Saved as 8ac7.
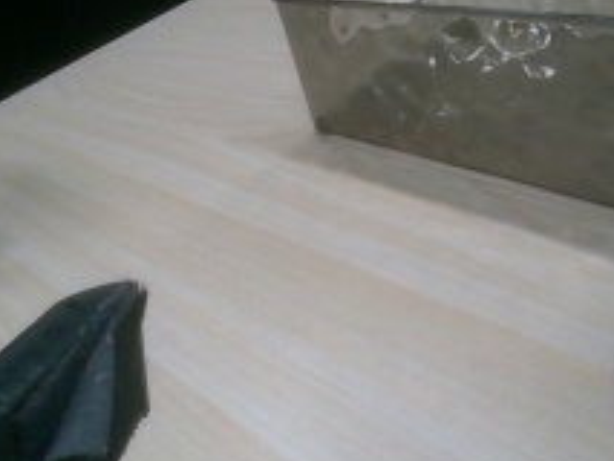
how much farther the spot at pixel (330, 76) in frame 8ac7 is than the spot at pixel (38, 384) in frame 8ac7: 9.8 in
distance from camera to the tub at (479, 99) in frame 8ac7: 10.0 in
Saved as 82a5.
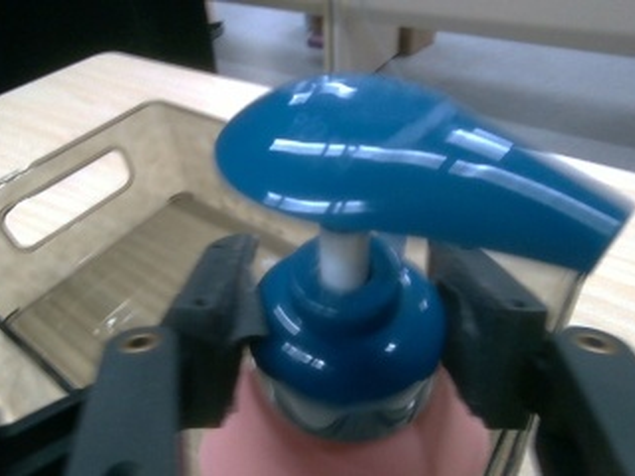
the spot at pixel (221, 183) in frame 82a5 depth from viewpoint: 11.7 in
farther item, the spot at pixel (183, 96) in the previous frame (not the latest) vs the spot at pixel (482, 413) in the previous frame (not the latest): the spot at pixel (183, 96) in the previous frame (not the latest)
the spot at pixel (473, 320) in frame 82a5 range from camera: 2.9 in
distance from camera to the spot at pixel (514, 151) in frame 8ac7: 10.2 in
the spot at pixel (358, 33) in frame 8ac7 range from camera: 11.1 in
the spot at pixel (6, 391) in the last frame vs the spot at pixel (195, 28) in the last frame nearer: the spot at pixel (6, 391) in the last frame
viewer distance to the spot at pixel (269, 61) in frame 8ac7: 18.2 in
